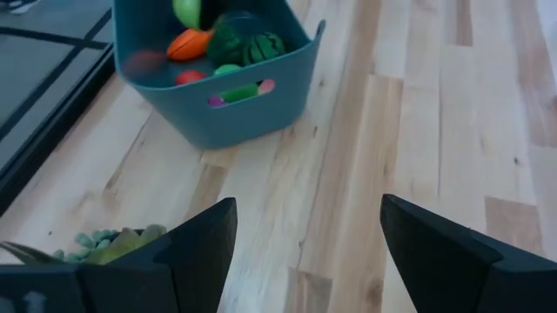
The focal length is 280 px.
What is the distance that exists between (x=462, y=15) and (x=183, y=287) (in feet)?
1.739

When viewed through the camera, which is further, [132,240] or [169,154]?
[169,154]

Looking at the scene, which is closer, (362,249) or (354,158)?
(362,249)

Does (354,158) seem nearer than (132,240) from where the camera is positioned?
No

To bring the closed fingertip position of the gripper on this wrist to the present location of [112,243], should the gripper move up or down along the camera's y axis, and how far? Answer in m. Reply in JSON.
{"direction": "down", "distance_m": 0.042}

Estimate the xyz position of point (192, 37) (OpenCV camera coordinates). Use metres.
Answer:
(-0.122, -0.168, 0.386)

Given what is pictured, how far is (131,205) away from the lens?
303mm

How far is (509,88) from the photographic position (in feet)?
1.140

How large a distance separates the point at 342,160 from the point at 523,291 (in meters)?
0.266

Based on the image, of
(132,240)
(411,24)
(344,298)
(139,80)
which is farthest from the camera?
(411,24)

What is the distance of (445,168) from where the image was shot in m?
0.299

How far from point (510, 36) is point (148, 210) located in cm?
52.6

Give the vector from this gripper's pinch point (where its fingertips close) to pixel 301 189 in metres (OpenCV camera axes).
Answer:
(0.011, 0.013, 0.189)

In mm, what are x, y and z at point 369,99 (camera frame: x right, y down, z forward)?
(111, -76, 354)

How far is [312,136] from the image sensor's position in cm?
33.2

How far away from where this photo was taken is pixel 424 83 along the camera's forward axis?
1.186 ft

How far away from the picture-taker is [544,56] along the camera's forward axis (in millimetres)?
371

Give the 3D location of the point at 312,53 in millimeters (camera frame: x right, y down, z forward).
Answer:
(27, -93, 247)

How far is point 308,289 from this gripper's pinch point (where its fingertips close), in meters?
0.171

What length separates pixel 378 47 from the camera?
40.0 centimetres

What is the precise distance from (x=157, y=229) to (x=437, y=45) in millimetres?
421

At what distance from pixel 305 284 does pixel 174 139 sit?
224 millimetres

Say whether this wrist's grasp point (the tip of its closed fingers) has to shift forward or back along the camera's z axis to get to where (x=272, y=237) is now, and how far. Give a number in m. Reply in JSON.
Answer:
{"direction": "forward", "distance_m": 0.165}

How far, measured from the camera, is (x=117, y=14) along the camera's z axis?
28.8 centimetres

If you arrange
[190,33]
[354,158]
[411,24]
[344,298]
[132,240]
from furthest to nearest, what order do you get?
[411,24]
[190,33]
[354,158]
[344,298]
[132,240]

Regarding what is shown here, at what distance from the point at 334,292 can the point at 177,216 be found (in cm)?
17.2

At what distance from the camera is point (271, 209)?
290mm
